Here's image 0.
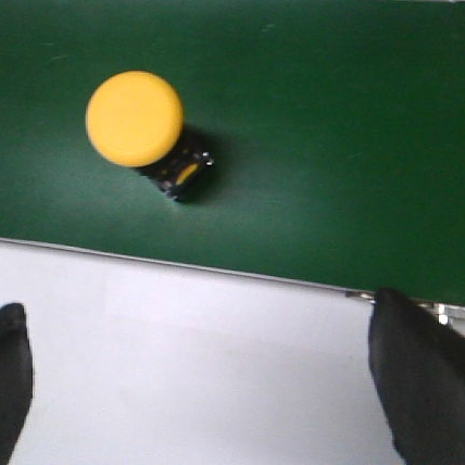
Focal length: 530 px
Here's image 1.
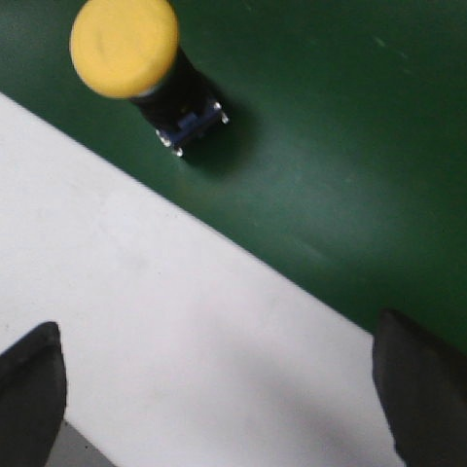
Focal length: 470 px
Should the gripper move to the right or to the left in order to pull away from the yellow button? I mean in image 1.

right

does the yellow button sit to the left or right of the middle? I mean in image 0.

left

